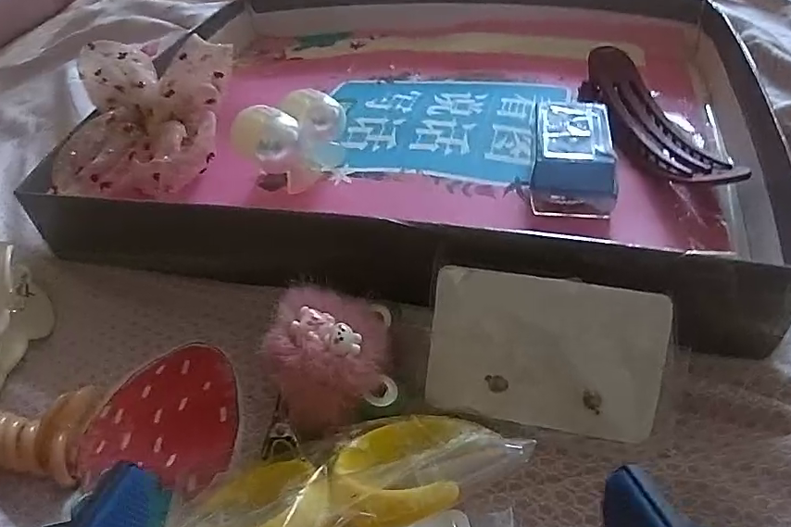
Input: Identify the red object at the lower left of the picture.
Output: It is a strawberry-shaped piece with pale seed marks.
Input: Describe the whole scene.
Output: A shallow dark box with a pink and blue printed base sits on light patterned fabric, holding a sheer bow, a pearly bead accessory, a small blue-topped block and a brown hair clip. In front of it lie a fuzzy pink accessory, a white card with two small studs, a red strawberry-shaped piece and yellow items in clear plastic. Two blue gripper tips show at the bottom edge.
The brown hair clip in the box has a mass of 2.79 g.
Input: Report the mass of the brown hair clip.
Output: The brown hair clip has a mass of 2.79 g.
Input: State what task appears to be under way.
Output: Sorting hair accessories into a box
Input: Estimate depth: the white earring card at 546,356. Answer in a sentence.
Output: Looking through the camera, the white earring card at 546,356 is about 14.3 cm away.
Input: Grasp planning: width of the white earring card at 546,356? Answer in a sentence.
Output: The white earring card at 546,356 is approximately 3.9 cm in width.
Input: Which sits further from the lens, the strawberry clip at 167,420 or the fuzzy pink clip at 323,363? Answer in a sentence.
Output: Of the fuzzy pink clip at 323,363 and the strawberry clip at 167,420, the one with the larger depth is the strawberry clip.
